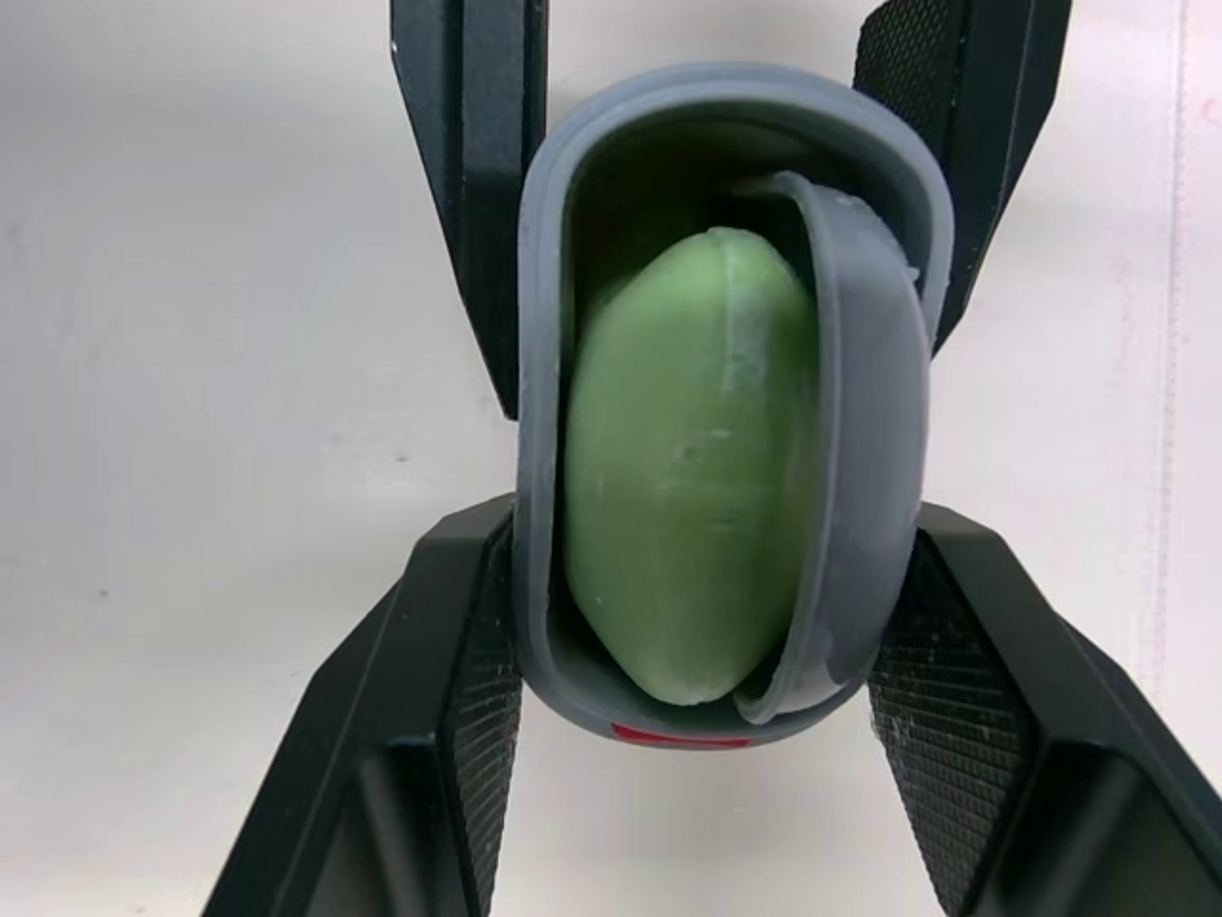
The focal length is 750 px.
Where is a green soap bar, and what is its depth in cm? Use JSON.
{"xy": [697, 461], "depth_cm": 6.3}
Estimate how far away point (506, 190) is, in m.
0.07
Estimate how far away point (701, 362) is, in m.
0.06
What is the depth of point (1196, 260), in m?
0.17
